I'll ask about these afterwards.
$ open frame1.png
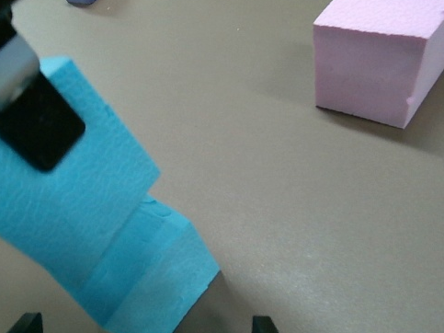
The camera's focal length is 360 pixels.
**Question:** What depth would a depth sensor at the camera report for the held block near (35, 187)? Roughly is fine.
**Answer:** 11 cm

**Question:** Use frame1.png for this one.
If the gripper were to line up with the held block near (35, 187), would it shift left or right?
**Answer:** left

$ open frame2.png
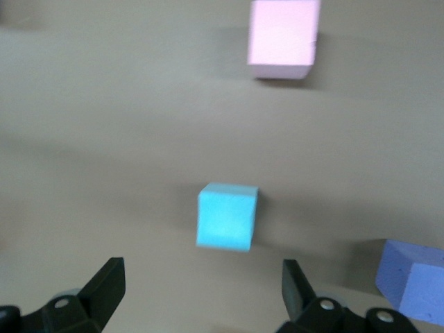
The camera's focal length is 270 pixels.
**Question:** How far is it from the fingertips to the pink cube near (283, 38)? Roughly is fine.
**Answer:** 22 cm

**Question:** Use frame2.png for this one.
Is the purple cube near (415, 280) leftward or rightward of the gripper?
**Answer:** right

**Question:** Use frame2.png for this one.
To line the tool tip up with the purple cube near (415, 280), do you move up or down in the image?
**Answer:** down

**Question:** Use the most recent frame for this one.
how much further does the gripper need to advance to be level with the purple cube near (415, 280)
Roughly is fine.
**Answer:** 9 cm

